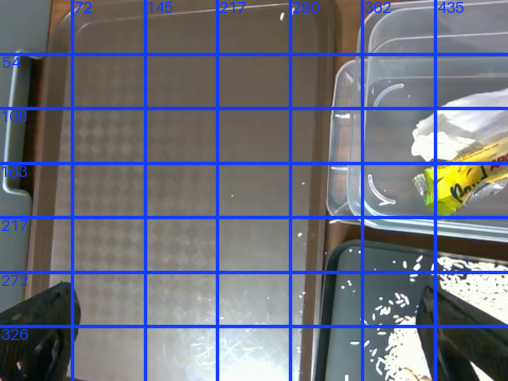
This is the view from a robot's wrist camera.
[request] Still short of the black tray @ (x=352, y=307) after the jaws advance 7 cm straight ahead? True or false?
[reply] true
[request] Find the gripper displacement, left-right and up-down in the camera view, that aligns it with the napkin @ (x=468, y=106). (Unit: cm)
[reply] 16.8 cm to the right, 2.1 cm up
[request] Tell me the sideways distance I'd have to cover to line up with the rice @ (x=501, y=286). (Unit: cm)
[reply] 19.8 cm to the right
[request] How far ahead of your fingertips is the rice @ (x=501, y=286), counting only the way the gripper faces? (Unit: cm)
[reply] 13.7 cm
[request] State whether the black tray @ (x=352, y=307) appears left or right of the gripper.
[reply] right
